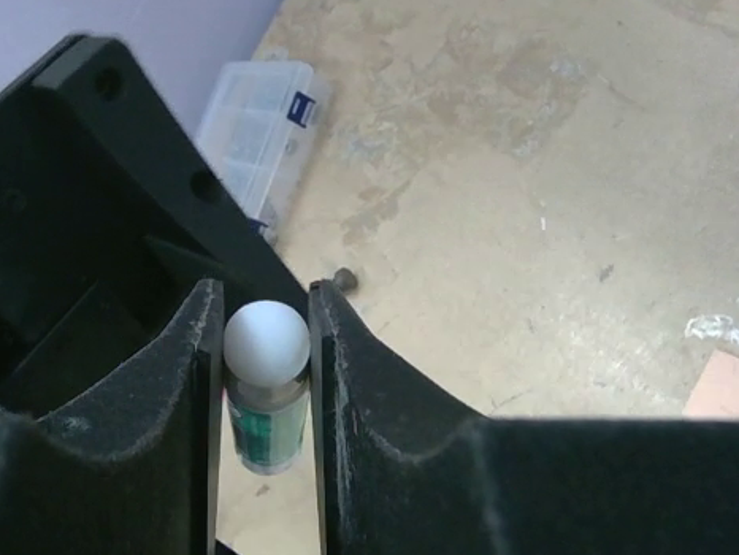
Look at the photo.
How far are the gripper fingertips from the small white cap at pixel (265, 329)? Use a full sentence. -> The Euclidean distance from the gripper fingertips to the small white cap at pixel (265, 329) is 3mm.
